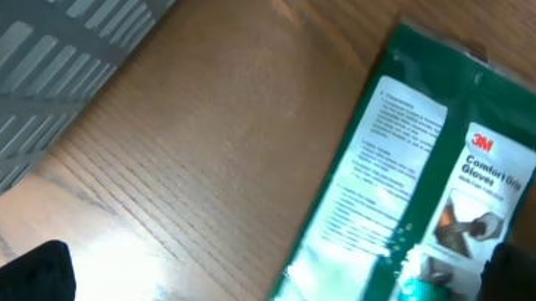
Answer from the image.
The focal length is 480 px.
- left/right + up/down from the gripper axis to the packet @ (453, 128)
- 4.9 inches to the right, then 3.7 inches down
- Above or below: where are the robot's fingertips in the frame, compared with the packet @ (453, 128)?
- below
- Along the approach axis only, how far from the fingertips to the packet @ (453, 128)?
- 8.8 inches
